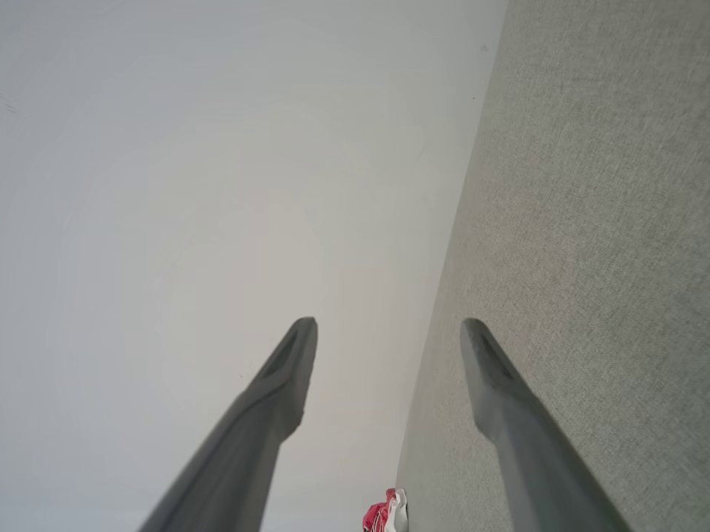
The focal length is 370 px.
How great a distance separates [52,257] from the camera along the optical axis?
651mm

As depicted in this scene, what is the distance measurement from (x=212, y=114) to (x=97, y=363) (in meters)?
0.551

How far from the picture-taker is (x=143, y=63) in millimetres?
533

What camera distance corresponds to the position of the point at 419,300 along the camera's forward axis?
69.3 centimetres

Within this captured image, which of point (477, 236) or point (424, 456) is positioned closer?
point (477, 236)

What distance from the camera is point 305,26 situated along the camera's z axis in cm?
51.2

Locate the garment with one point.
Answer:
(381, 513)

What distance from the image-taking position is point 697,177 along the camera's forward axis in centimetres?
11.6

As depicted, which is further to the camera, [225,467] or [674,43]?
[674,43]

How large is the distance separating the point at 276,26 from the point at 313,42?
0.163ft

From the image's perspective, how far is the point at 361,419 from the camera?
33.17 inches

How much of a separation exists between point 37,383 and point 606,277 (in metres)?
0.987

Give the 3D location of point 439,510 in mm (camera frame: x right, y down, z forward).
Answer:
(81, 237, 327)

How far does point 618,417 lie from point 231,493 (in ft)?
0.507

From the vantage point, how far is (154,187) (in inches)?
23.93

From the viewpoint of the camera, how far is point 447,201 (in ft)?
2.000

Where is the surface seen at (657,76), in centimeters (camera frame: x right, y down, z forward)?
(12.0, -7.6, 13.7)

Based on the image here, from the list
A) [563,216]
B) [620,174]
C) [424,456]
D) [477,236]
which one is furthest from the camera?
[424,456]
